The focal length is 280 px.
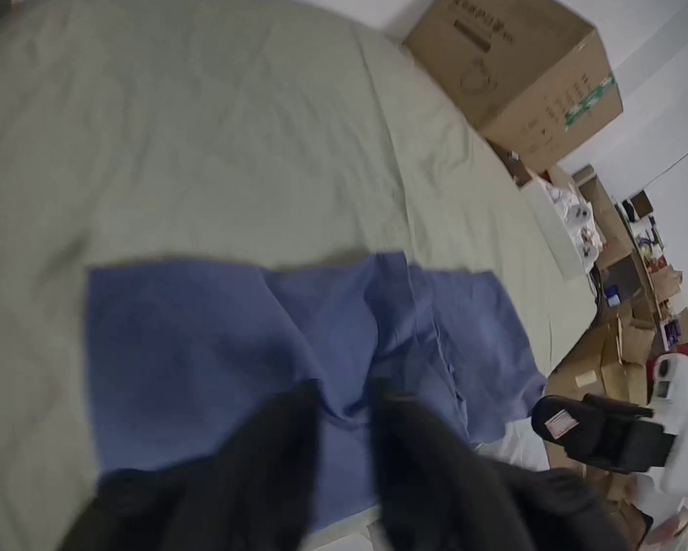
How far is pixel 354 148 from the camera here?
12.58 inches

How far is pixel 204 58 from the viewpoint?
0.27 m

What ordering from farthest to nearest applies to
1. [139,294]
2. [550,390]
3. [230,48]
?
[550,390] > [230,48] > [139,294]

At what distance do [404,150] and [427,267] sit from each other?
198 mm

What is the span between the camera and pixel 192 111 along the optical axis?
225 millimetres

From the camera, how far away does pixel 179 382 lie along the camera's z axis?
0.452ft

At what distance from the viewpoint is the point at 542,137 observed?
0.70 meters

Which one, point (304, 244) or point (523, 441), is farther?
point (523, 441)

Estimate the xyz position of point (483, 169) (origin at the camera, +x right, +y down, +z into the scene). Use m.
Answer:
(0.304, -0.229, 0.530)

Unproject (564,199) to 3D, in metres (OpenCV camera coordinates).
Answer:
(0.607, -0.203, 0.590)

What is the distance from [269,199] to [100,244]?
141 mm

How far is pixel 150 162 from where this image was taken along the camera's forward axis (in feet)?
0.60

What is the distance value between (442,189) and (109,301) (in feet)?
1.35

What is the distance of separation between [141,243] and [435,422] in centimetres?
20.0

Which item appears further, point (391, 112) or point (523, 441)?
point (391, 112)

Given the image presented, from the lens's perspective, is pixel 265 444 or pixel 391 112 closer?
pixel 265 444

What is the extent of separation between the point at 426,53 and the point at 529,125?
0.46 m

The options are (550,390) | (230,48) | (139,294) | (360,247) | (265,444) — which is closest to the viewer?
(265,444)

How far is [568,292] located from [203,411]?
758 mm

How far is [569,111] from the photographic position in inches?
22.90

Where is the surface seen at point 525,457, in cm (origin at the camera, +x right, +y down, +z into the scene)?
(22.7, 23.0, 25.3)

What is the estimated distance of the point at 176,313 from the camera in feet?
0.50

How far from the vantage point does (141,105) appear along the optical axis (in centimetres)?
19.8
